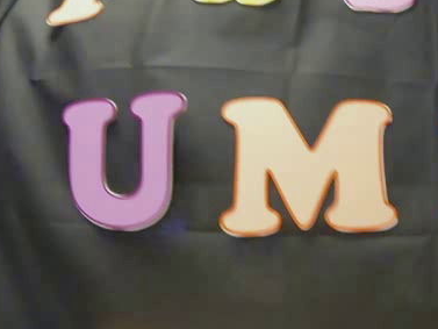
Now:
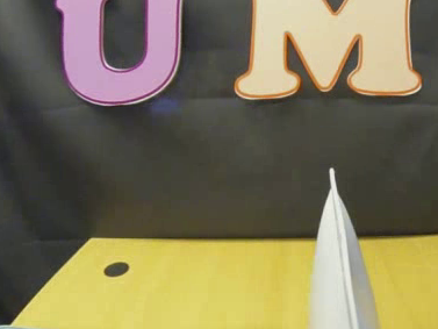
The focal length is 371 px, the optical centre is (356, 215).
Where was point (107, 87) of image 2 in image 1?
[108, 211]
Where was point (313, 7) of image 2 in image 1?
[291, 143]
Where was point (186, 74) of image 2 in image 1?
[178, 207]
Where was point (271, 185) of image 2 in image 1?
[258, 314]
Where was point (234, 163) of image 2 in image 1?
[222, 292]
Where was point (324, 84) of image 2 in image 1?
[304, 222]
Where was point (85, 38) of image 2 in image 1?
[88, 160]
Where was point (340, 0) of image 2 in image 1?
[317, 135]
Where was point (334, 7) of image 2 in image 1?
[310, 143]
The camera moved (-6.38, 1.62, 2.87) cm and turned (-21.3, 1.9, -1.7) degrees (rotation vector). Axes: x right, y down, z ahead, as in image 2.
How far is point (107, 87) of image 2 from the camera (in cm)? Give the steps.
In image 1: (108, 211)
Lens distortion: too large to triangulate
Estimated depth: about 56.3 cm
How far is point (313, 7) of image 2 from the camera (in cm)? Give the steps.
In image 1: (291, 143)
Lens distortion: too large to triangulate
Estimated depth: about 58.5 cm
